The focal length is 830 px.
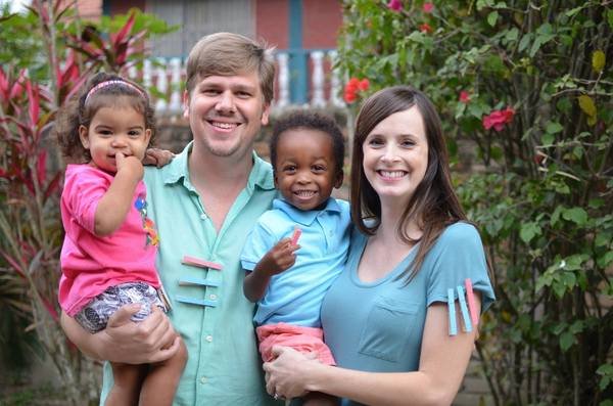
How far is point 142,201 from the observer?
2.82 meters

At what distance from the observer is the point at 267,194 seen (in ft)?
9.95

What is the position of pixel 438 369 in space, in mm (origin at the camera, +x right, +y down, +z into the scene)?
(376, 473, 2354)

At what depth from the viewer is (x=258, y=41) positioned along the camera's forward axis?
10.2ft

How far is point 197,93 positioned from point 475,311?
122 cm

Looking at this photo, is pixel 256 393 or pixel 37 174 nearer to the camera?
pixel 256 393

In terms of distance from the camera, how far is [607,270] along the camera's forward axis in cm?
478

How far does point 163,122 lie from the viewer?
27.6 feet

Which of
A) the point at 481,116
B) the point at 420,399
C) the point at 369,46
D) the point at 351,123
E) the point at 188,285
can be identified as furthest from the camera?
the point at 351,123

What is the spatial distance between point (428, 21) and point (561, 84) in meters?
1.17

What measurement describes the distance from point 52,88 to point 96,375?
2.00 meters

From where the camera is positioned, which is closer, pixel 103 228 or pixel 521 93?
pixel 103 228

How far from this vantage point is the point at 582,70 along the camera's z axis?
159 inches

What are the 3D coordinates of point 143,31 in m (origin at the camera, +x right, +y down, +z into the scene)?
(-1.19, -1.25, 6.05)

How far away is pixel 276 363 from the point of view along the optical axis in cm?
254

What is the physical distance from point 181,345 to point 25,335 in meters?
4.77

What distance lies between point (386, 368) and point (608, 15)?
2.05m

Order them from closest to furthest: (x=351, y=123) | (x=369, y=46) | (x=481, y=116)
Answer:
1. (x=481, y=116)
2. (x=369, y=46)
3. (x=351, y=123)

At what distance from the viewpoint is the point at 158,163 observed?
9.89 feet

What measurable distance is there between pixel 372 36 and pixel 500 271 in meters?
1.62

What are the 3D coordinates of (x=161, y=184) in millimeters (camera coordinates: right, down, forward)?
(-518, -66, 2967)

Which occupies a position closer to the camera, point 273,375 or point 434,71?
point 273,375

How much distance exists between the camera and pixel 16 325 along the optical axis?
6883 millimetres
